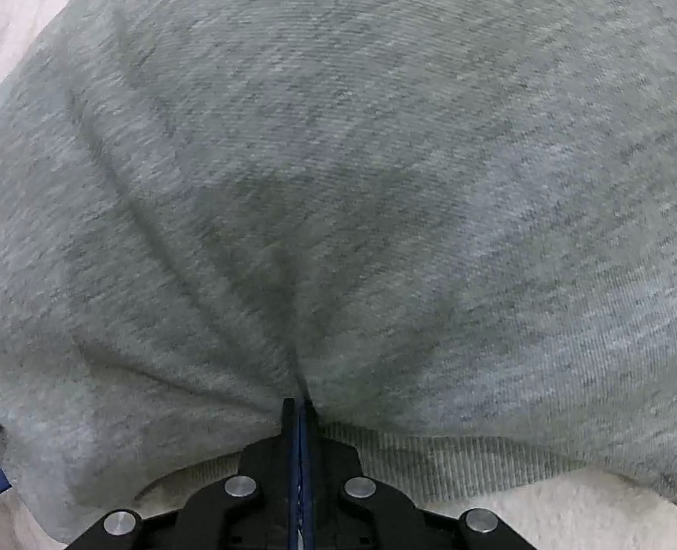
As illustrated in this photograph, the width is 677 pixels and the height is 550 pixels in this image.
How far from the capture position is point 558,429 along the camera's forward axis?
8.3cm

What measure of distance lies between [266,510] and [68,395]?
85 millimetres

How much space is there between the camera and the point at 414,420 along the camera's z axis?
0.097 m

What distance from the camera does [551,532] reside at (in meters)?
0.080

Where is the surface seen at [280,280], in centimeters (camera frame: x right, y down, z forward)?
(-1.5, 0.1, 9.7)

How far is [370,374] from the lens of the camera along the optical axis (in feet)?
0.320

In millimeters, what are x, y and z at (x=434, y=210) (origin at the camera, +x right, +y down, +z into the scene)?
(22, -15, 85)

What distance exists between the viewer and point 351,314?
0.095m

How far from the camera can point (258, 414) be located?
0.104 m

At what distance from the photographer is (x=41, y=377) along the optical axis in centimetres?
10.2

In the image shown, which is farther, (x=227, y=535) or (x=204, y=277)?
(x=204, y=277)

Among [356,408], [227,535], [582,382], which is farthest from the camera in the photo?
[356,408]

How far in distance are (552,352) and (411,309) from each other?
38 mm

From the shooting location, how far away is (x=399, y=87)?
78 mm

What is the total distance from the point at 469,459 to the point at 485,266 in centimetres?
5.5

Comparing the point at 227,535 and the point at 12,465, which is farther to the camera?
the point at 12,465

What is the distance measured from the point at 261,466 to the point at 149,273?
5.9cm

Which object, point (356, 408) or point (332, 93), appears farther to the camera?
point (356, 408)

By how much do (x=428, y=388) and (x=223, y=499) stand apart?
2.25 inches

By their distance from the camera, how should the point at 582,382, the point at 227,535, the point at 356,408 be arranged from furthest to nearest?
the point at 356,408
the point at 582,382
the point at 227,535

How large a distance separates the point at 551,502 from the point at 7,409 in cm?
19.8

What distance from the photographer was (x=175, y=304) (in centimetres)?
9.8

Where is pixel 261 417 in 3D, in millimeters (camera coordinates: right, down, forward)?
(-22, 41, 104)
